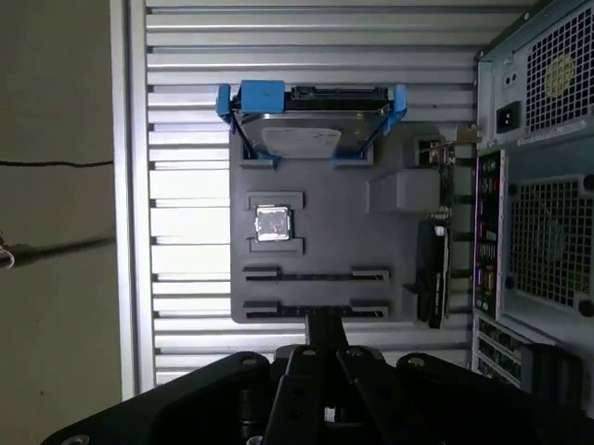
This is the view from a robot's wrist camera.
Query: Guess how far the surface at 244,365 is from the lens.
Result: Looks like 11.0 centimeters.
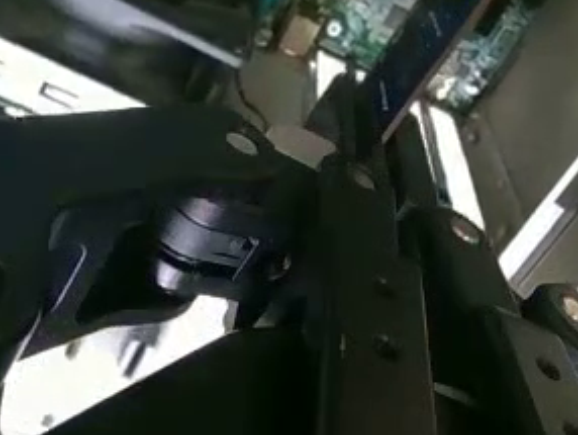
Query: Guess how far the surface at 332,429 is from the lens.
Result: Looks like 7.0 centimeters.
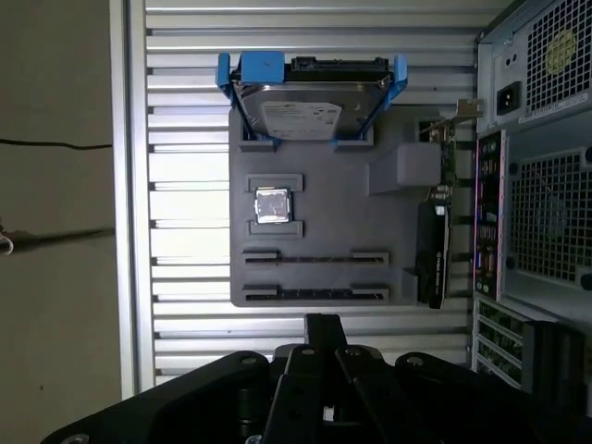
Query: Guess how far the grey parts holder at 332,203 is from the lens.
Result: Looks like 37.5 centimeters.
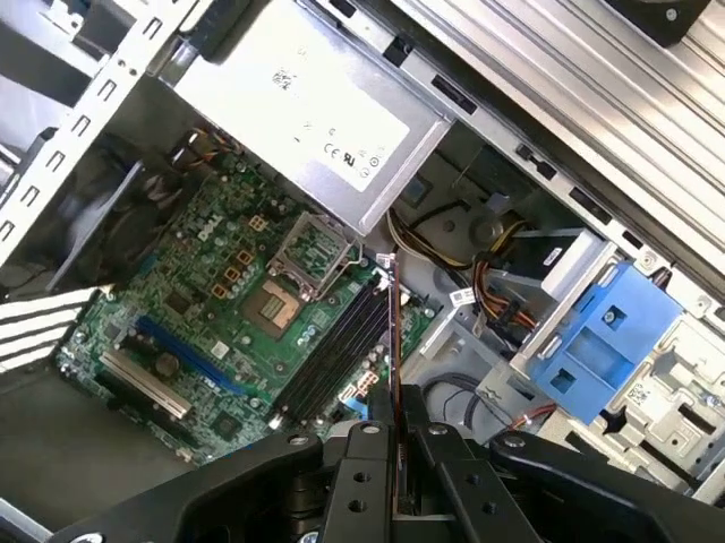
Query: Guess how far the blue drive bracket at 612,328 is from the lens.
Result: Looks like 24.0 centimeters.
